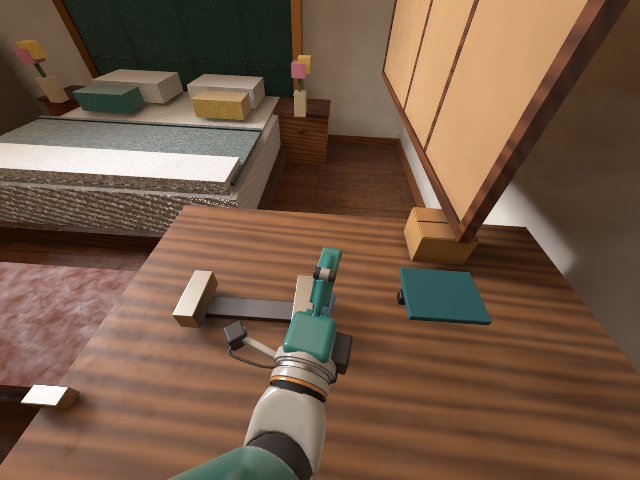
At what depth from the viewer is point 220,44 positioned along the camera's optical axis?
7.711ft

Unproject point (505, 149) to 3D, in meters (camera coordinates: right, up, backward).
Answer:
(0.334, 0.163, -0.452)

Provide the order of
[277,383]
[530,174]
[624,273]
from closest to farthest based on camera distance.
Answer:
1. [277,383]
2. [624,273]
3. [530,174]

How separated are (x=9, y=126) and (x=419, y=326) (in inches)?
167.92

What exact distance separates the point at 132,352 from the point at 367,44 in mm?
2990

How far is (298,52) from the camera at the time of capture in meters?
2.334

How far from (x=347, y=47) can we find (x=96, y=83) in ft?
7.565

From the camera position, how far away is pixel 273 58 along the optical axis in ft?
7.885

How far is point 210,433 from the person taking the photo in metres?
0.409

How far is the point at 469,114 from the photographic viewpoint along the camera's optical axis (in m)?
0.595

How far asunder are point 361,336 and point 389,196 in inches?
78.94

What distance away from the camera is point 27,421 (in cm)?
108.8

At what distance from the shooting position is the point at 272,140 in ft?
7.225

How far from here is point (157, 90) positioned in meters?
2.221

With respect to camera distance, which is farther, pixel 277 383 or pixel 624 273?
pixel 624 273

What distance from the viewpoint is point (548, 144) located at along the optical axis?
0.971 m

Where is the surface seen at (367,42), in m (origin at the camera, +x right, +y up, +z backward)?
(0.458, 1.906, -2.425)

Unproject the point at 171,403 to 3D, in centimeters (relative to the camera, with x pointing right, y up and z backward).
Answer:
(-25.8, -28.4, -43.6)

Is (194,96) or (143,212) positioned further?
(194,96)

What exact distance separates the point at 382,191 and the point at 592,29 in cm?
211.7

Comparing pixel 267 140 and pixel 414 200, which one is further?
pixel 414 200

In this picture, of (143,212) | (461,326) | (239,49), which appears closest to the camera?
(461,326)

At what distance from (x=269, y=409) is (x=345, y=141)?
10.521ft
